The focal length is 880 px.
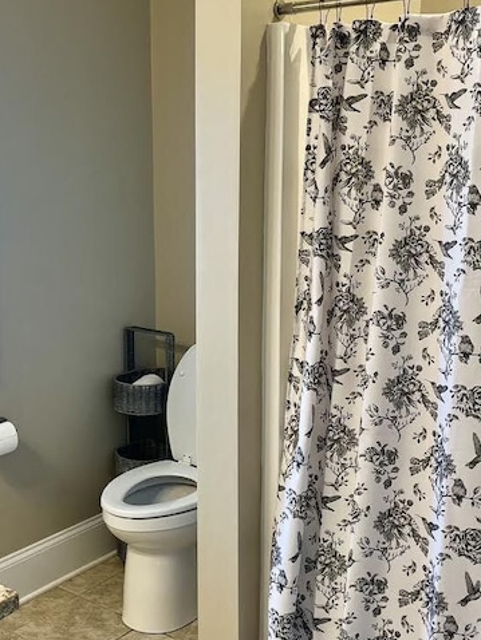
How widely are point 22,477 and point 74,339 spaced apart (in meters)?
0.52

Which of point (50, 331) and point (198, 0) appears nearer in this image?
point (198, 0)

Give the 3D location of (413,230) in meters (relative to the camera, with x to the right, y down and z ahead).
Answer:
(0.37, -0.19, 1.95)

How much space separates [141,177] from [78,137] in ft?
1.15

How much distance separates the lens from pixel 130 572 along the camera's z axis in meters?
2.91

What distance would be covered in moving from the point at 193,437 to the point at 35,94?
4.22 feet

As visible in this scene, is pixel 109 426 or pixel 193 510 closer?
pixel 193 510

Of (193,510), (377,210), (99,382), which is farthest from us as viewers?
(99,382)

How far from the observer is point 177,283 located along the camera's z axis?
336 cm

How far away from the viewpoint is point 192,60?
3.15m

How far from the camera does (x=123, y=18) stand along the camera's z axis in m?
3.16

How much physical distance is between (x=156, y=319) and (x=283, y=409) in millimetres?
1372

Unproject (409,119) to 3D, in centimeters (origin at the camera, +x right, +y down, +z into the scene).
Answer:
(36, -43, 192)

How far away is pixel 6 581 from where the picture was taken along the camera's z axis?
9.82 ft

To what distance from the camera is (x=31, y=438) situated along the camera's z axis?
303 centimetres

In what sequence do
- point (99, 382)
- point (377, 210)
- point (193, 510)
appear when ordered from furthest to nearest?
point (99, 382) > point (193, 510) > point (377, 210)

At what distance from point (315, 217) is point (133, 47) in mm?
1526

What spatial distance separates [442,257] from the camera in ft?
6.31

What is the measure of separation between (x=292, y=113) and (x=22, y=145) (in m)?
1.15

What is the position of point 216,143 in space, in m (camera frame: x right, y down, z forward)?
(-0.06, -0.42, 2.08)

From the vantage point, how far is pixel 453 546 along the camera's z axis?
1.95 metres

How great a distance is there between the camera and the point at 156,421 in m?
3.39

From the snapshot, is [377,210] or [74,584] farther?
[74,584]
